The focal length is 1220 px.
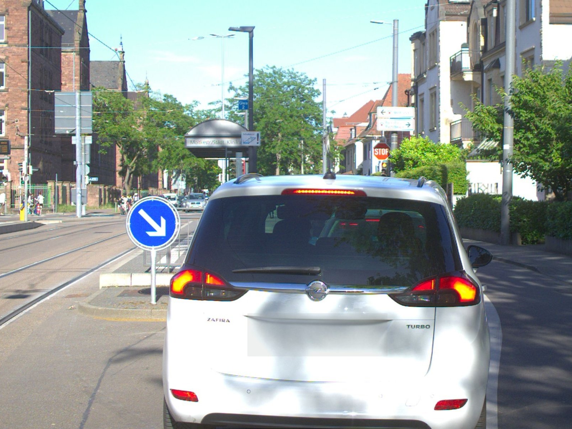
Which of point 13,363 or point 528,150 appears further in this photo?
point 528,150

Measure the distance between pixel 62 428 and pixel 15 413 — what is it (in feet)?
2.65

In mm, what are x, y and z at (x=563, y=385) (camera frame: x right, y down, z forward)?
(2330, 1421, 10232)

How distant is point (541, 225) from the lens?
34.0m

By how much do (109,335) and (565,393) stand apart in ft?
17.1

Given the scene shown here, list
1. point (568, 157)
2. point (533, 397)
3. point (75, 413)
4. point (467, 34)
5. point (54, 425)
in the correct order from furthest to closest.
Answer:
1. point (467, 34)
2. point (568, 157)
3. point (533, 397)
4. point (75, 413)
5. point (54, 425)

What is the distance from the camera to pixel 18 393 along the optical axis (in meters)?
9.44

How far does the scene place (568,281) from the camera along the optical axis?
2207cm

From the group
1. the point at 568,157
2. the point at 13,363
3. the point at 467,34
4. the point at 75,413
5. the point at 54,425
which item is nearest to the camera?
the point at 54,425

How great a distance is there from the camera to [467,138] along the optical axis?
219 feet

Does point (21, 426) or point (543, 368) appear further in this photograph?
point (543, 368)

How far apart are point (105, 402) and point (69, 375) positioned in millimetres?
1470

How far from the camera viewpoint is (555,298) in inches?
730

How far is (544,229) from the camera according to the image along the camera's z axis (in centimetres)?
3397

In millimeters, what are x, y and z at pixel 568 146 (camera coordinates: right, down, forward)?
(7878, -1900, 34019)

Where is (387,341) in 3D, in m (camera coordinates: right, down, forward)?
(0.52, 0.64, 6.22)

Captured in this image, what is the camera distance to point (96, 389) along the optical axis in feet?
31.1

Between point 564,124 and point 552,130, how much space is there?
293 cm

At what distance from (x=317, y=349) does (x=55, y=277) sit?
16121mm

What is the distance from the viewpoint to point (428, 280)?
6.22 m

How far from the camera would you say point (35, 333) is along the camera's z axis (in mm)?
13216

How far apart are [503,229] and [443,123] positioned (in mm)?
33754

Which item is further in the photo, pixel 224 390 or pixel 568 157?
pixel 568 157
